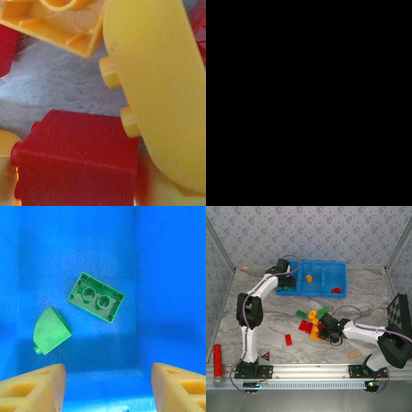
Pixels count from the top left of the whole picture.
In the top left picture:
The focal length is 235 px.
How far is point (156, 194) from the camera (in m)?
0.068
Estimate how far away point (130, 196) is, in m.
0.071
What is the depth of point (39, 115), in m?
0.107
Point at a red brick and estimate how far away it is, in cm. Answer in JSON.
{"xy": [71, 156], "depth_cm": 7.2}
